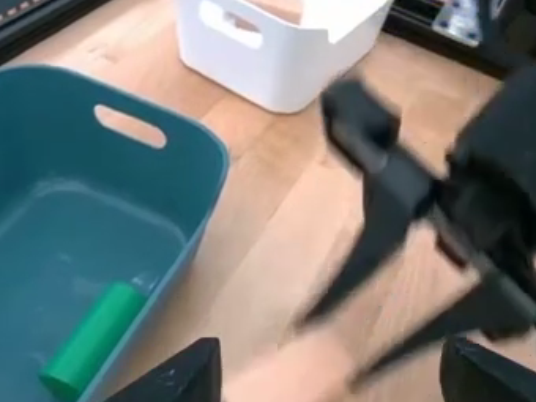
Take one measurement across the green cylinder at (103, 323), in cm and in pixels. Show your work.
True size ≈ 6.4 cm
Edge pixels: (54, 393), (132, 285)
Apparent size = √((132 − 54)² + (393 − 285)²) = 133 px
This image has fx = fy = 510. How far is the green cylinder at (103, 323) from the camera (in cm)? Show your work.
Distance = focal length × true size ÷ apparent size = 510 × 6.4 ÷ 133 = 24.5 cm
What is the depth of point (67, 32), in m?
0.43
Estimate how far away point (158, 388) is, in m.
0.08
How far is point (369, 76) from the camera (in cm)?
47.5
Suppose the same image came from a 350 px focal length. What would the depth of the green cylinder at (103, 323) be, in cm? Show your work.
Distance = focal length × true size ÷ apparent size = 350 × 6.4 ÷ 133 = 16.8 cm
